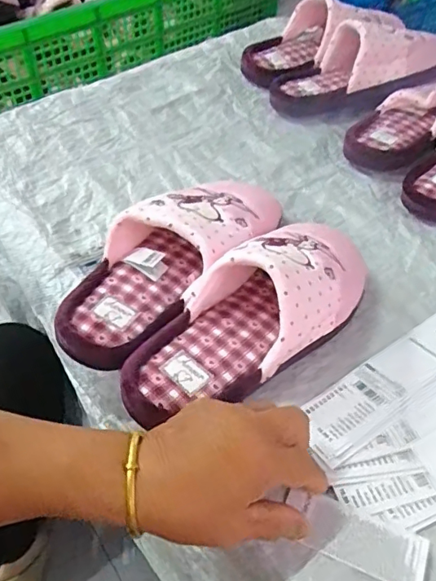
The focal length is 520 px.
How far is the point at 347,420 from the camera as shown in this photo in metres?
0.401

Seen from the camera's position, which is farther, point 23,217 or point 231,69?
point 231,69

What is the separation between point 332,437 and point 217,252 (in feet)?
0.571

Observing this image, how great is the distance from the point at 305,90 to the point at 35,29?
46.8cm

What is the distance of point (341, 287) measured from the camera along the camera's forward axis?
432 millimetres

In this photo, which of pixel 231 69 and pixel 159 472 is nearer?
pixel 159 472

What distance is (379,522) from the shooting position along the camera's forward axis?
35.4cm

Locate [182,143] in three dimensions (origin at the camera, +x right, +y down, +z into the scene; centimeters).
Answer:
(-4.4, -18.2, 64.3)

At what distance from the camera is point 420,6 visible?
1.153 meters

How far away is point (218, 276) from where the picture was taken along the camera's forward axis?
0.419m

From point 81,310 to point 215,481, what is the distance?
194mm

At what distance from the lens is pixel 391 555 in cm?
34.0

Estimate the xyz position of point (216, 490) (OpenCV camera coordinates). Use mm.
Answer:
(-1, 116, 297)

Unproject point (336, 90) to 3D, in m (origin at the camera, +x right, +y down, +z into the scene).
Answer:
(0.153, -0.258, 0.680)

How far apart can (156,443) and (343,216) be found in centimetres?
35.4

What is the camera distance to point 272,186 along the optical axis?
602 mm

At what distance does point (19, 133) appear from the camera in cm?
62.8

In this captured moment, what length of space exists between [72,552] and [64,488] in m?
0.598

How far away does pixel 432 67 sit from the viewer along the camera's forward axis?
0.690 m

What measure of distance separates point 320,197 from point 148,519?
412 millimetres

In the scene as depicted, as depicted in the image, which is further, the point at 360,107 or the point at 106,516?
the point at 360,107

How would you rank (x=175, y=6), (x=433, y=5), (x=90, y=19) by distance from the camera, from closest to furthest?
(x=90, y=19) → (x=175, y=6) → (x=433, y=5)

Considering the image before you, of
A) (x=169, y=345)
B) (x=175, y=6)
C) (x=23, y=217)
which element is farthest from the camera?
(x=175, y=6)
